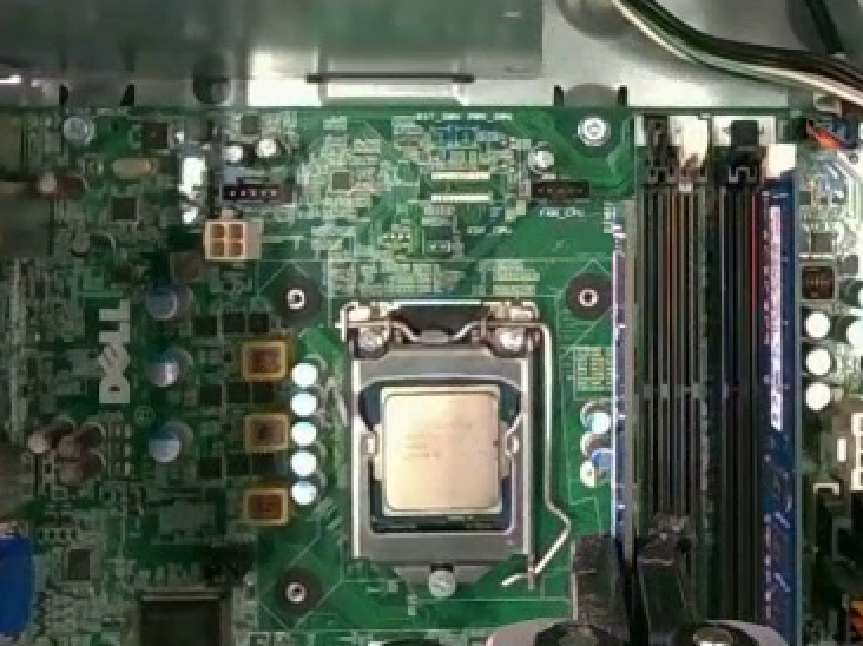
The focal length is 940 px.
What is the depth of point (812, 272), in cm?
23.9
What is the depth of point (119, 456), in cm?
23.8
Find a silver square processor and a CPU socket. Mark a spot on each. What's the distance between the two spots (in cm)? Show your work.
Silver square processor: pixel (439, 432), depth: about 23.5 cm
CPU socket: pixel (449, 373), depth: about 23.6 cm
Offset in the image plane: about 1.5 cm
Depth offset = 23.6 - 23.5 = 0.1 cm
Straight-line distance = sqrt(offset in the image plane^2 + depth offset^2) = sqrt(1.5^2 + 0.1^2) = 1.5 cm
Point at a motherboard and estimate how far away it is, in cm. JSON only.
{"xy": [324, 373], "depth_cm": 23.9}
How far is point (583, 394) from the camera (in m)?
0.24
